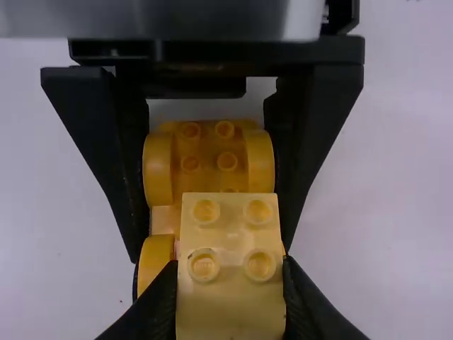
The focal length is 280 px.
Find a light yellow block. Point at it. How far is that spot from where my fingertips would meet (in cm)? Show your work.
Where the fingertips would meet: at (229, 275), depth ≈ 9.5 cm
Light yellow block: at (230, 282), depth ≈ 8.4 cm
Ahead = object depth - fingertip depth = 8.4 - 9.5 = -1.1 cm
Right of the fingertips ≈ 0.0 cm
Down from the fingertips ≈ -0.1 cm
Distance = √(ahead² + right² + down²) = √((-1.1)² + 0.0² + (-0.1)²) = 1.1 cm
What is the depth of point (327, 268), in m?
0.133
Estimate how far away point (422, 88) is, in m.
0.176
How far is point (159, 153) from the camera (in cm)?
11.1
